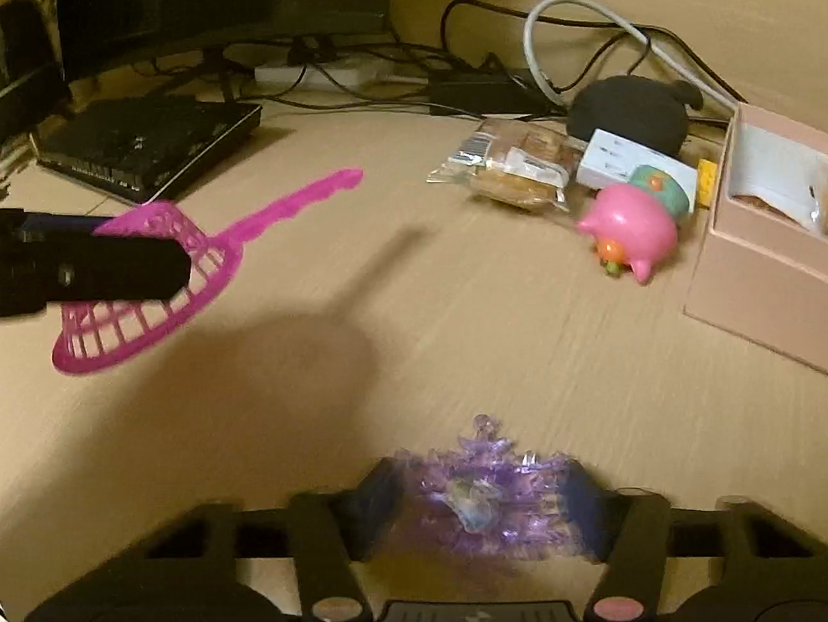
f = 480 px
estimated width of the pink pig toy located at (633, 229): 48mm
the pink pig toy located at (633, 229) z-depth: 235mm
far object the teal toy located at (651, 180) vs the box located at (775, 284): the teal toy
